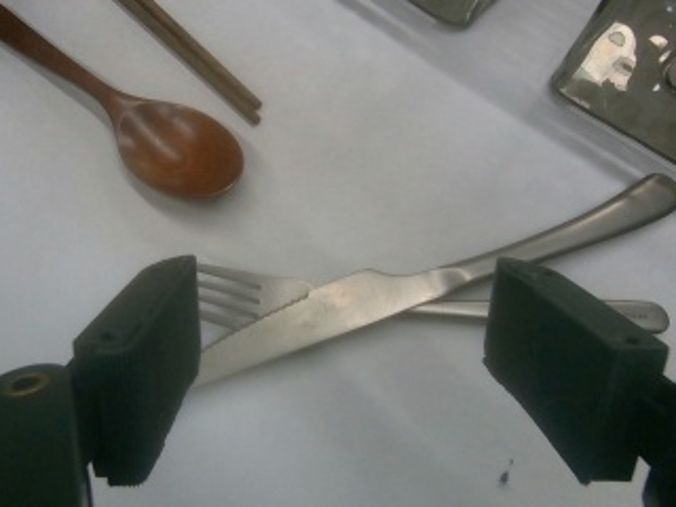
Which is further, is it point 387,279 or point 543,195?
point 543,195

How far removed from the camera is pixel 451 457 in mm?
165

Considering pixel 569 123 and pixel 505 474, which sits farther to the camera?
pixel 569 123

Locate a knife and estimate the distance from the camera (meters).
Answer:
(404, 303), 0.177 meters

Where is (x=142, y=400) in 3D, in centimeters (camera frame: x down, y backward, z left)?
(2.2, -6.5, 2.9)

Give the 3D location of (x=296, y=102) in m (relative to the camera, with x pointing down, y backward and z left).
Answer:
(-0.072, -0.217, 0.020)

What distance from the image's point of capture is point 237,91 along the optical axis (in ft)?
0.70

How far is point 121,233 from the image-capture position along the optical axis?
0.19m

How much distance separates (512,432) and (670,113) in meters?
0.14

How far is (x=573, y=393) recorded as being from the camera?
7.7cm

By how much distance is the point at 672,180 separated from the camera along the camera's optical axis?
0.21 meters

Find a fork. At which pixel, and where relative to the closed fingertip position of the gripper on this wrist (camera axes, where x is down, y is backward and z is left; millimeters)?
(263,294), offset (10, -66, 29)

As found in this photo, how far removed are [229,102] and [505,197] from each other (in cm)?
13.3

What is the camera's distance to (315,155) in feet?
0.68

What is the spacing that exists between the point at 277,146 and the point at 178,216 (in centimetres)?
5.4

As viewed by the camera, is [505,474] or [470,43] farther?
[470,43]

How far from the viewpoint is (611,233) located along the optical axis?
19.7cm

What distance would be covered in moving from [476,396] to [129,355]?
0.14 metres

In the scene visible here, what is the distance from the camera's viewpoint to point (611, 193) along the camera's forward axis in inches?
8.18
